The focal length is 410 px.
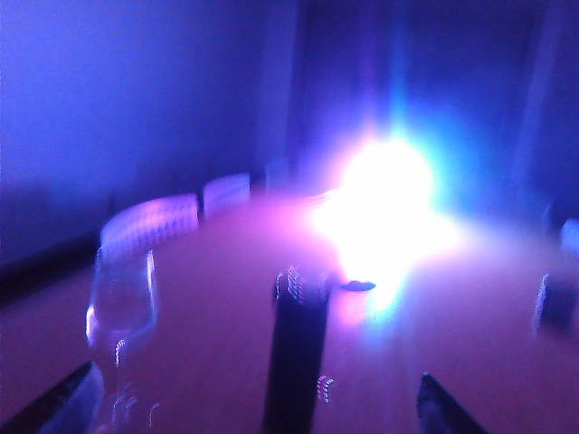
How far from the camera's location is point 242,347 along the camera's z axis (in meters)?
0.70

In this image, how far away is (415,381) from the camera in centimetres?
65.2

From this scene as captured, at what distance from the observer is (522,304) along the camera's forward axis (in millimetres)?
961

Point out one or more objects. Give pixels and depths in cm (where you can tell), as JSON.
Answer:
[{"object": "thermos cup", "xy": [297, 352], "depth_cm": 49.1}, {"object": "glass", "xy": [122, 307]}]

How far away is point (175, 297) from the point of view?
85.2 centimetres

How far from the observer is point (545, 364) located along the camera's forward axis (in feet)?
2.39

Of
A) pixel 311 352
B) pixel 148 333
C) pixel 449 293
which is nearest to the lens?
pixel 311 352

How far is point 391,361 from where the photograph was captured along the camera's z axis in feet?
2.29

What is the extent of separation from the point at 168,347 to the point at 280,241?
60.5 cm

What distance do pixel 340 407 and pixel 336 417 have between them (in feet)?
0.07

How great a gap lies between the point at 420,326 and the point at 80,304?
0.66m

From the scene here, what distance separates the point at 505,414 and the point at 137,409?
51.1 centimetres

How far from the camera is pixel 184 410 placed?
55.0 cm

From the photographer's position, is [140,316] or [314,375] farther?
[140,316]

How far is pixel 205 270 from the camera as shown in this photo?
99.6cm

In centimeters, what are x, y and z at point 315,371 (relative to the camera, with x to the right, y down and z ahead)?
(2.6, 19.5, 51.6)

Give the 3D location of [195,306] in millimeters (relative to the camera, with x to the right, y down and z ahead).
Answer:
(-198, 181, 824)

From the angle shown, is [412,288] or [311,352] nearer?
[311,352]
